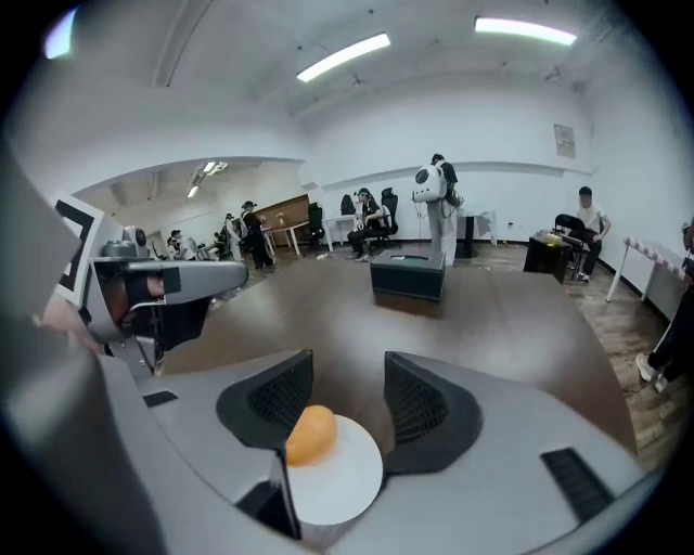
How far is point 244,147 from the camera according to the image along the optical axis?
2258 mm

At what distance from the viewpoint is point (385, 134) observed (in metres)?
2.725

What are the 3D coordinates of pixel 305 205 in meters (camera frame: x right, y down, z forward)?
(-1.219, -1.959, 4.609)

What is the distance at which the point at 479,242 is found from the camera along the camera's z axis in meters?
2.786

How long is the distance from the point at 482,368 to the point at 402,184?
3.645 meters

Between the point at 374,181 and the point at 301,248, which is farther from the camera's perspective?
the point at 301,248

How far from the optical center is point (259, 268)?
387.7 cm

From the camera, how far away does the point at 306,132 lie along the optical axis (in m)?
3.406

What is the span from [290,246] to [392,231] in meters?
3.679

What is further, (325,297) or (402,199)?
(402,199)

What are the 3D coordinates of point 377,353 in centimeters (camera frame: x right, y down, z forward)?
(6.6, 17.4, 32.3)

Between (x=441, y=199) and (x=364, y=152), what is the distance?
233.9 cm

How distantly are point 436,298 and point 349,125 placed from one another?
13.557 ft

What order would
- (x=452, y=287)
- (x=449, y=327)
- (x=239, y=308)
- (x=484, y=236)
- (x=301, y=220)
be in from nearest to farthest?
(x=449, y=327) < (x=452, y=287) < (x=239, y=308) < (x=484, y=236) < (x=301, y=220)

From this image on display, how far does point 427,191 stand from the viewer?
5.374 ft

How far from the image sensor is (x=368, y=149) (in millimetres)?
3034

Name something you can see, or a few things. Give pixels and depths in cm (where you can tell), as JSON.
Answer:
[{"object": "food", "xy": [311, 435]}, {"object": "box", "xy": [409, 274], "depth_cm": 44.2}]

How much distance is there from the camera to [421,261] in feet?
1.456
